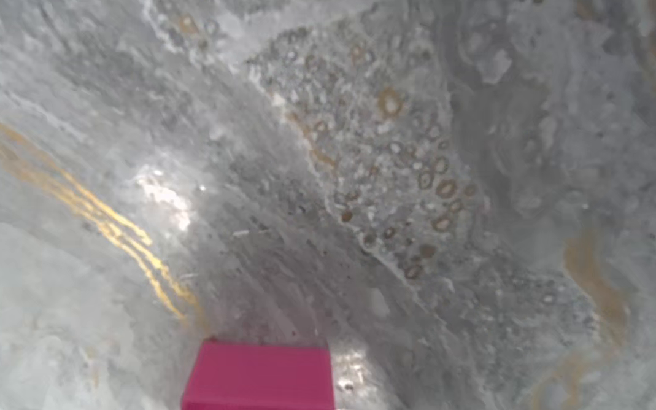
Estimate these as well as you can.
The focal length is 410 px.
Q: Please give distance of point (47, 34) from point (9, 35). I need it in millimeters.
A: approx. 7mm
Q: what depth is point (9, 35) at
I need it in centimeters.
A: approx. 7.7cm
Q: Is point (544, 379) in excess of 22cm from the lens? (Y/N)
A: N
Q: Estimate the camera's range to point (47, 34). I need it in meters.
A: approx. 0.078m
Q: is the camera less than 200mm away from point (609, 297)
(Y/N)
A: Y
